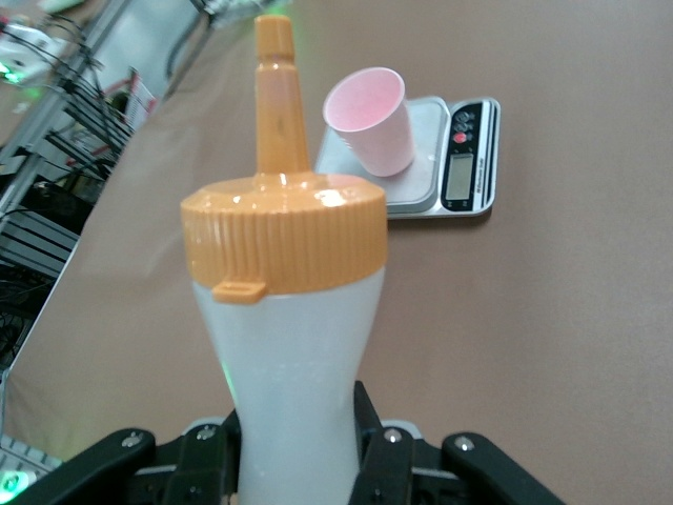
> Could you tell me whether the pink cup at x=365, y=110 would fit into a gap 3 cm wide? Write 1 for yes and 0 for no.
0
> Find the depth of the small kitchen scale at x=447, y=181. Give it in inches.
approx. 16.1 in
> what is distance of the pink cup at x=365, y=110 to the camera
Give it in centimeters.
approx. 38.2 cm
